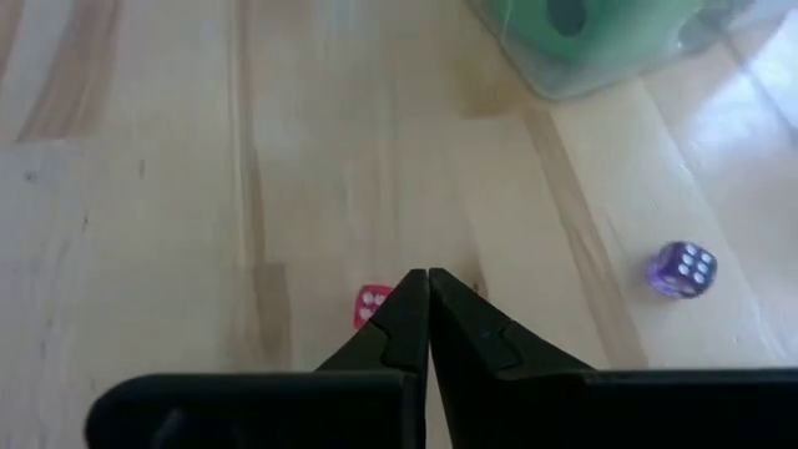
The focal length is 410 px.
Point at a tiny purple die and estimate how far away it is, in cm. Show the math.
Location: (682, 268)
Edge pixels: (667, 295), (697, 245)
Apparent size = √((697 - 667)² + (295 - 245)²) = 58 px
Real size ≈ 1.9 cm
Depth = focal length · real size / apparent size = 410 · 1.9 / 58 = 13.4 cm
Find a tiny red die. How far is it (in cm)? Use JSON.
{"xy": [372, 293], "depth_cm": 13.0}
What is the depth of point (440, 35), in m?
0.178
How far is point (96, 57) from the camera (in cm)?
17.2
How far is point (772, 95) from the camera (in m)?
0.167
